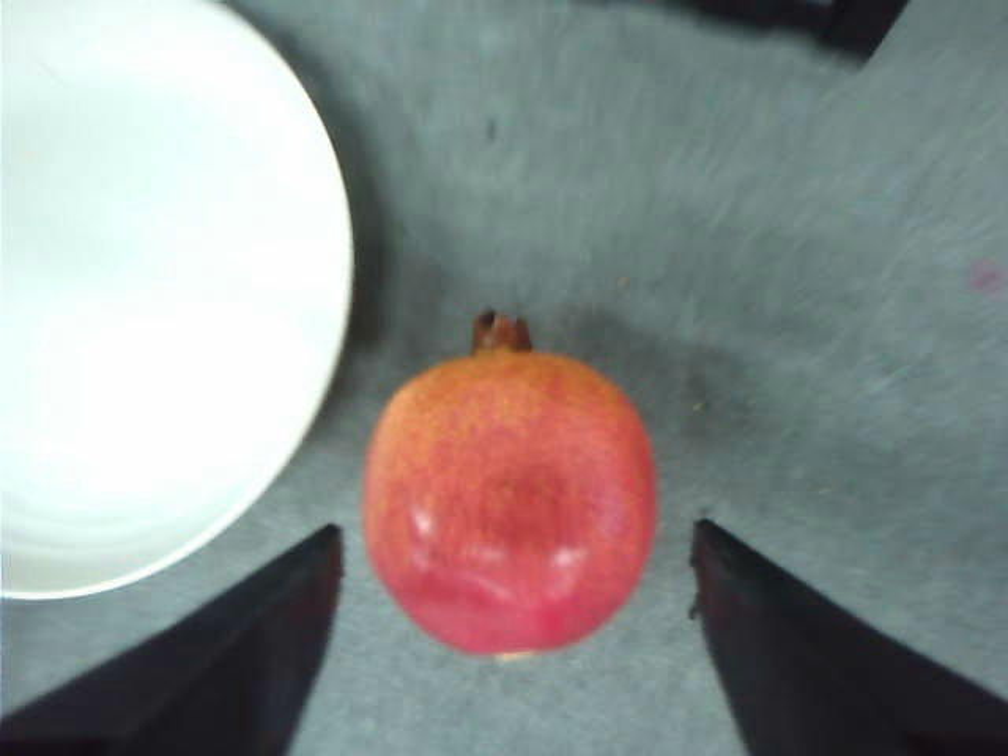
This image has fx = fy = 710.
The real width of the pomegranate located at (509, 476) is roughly 3 inches.
